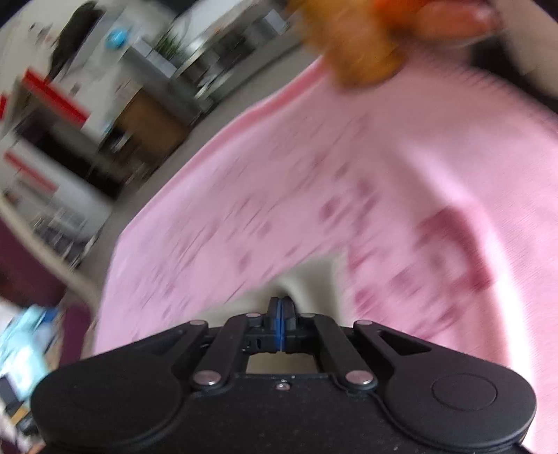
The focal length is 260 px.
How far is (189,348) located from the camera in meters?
0.07

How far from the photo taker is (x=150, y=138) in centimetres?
204.4

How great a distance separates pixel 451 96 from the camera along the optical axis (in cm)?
18.2

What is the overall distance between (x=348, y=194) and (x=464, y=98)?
15.4cm

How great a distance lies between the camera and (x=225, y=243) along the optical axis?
27.2cm

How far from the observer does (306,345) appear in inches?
3.77

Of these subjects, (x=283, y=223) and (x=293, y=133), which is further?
(x=293, y=133)

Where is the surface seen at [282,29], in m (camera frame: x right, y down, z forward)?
(-0.017, -1.574, 1.458)

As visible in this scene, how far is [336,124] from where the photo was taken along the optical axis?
257mm

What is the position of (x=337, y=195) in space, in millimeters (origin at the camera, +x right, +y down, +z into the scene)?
(44, -39, 213)

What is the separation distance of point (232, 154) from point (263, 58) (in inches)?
76.19

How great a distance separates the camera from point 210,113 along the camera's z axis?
191.6cm

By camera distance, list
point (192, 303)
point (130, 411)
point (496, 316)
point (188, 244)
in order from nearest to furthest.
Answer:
1. point (130, 411)
2. point (496, 316)
3. point (192, 303)
4. point (188, 244)

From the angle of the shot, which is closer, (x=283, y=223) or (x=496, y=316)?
(x=496, y=316)

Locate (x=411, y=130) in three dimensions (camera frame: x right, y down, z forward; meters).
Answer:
(0.111, -0.097, 0.195)

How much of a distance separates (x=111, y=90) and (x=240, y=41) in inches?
54.92

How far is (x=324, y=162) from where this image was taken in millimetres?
240

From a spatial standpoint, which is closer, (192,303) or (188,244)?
(192,303)

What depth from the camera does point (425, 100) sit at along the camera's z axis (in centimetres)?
19.9

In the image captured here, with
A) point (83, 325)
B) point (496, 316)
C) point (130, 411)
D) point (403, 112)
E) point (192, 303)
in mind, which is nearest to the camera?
point (130, 411)

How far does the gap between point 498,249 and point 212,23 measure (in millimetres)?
2301

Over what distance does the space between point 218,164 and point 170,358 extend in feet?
1.17

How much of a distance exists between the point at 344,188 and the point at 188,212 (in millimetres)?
243
